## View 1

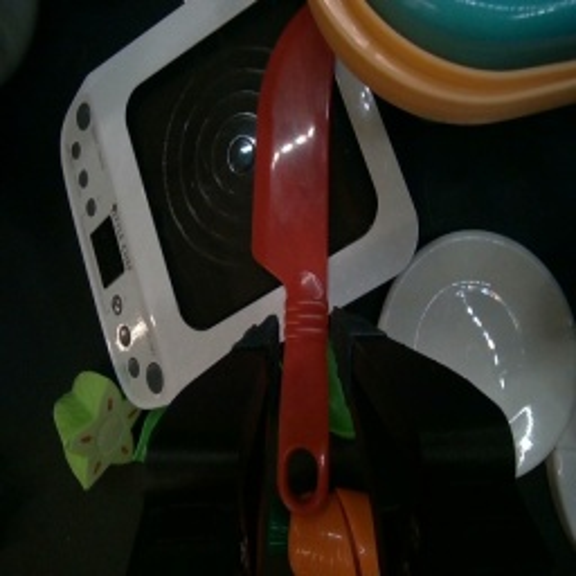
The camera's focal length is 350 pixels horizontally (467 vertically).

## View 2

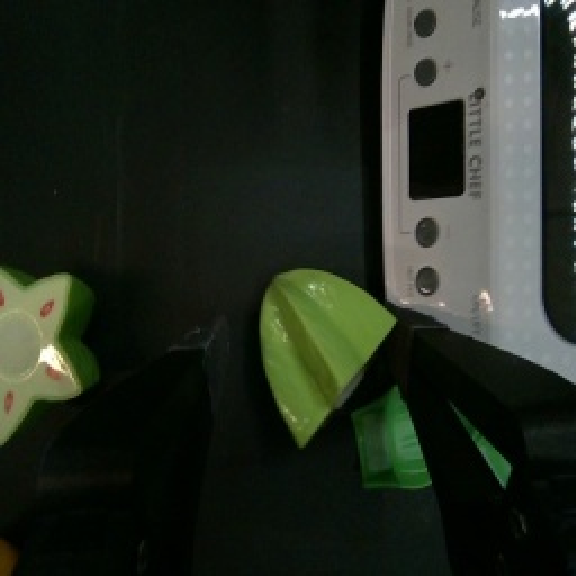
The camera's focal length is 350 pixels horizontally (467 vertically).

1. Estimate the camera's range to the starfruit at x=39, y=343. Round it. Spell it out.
thirteen centimetres
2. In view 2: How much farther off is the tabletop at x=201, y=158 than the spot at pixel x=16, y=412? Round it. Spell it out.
three centimetres
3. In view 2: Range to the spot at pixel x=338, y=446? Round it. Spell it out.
sixteen centimetres
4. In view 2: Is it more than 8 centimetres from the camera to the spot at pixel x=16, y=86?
yes
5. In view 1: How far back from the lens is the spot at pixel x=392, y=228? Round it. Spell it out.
seventeen centimetres
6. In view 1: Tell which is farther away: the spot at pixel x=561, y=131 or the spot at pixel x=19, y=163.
the spot at pixel x=19, y=163
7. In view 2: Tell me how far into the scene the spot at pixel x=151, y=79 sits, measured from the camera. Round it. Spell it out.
sixteen centimetres
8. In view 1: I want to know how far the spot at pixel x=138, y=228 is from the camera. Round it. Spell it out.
twenty centimetres
